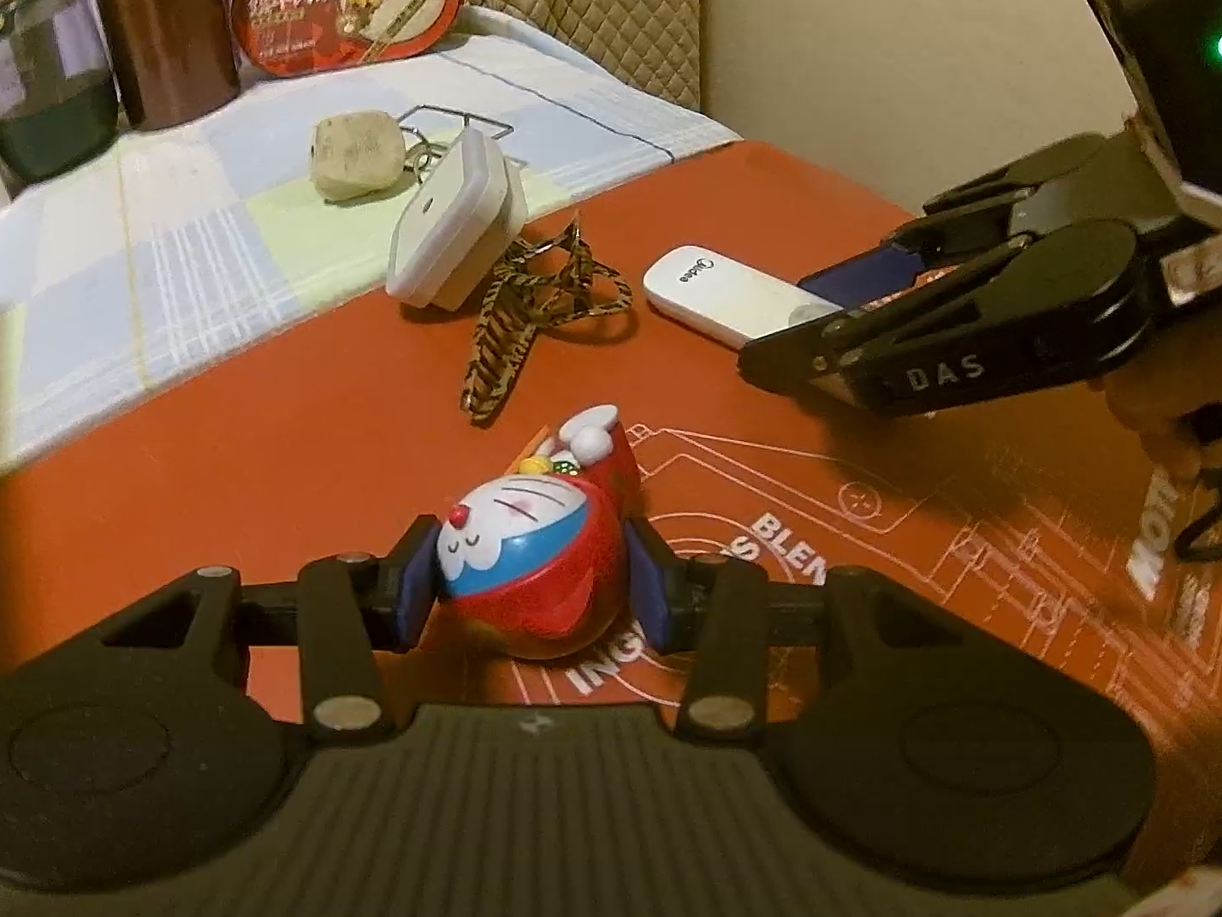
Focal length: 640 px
Planning a pinch grasp on the red-and-blue cartoon cat figurine at <530, 550>: how wide is it? No need to be exact. About 40 millimetres, judging by the image.
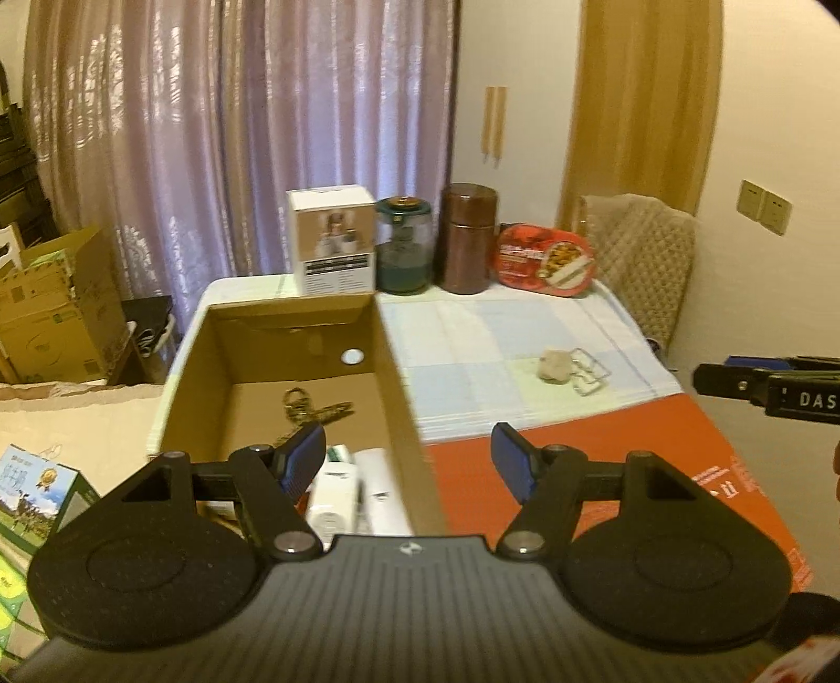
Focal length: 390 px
Planning a pinch grasp on the brown canister at <468, 207>: how wide is it? No need to be exact. About 107 millimetres, judging by the image.
